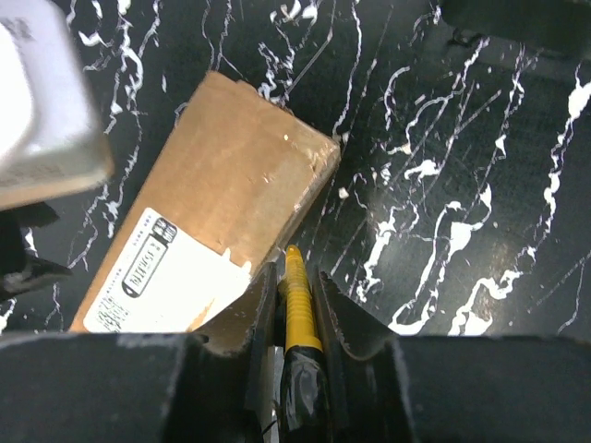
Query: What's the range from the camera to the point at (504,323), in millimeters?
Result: The depth is 237 millimeters.
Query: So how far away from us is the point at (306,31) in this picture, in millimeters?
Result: 232 millimeters or so.
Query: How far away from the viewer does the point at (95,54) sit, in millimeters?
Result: It's about 250 millimeters away.
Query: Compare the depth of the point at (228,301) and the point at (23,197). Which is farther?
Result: Probably the point at (228,301).
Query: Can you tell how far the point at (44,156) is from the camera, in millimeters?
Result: 74 millimeters or so.
